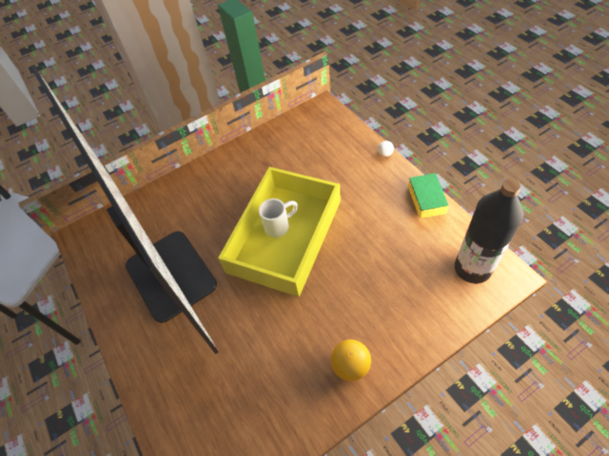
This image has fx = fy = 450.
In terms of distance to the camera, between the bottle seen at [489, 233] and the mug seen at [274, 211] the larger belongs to the mug.
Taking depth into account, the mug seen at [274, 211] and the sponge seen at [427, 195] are forty centimetres apart.
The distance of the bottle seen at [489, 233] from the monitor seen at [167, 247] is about seventy-eight centimetres.
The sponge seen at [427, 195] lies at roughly one hundred sixteen centimetres from the camera.
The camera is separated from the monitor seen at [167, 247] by one hundred seventeen centimetres.
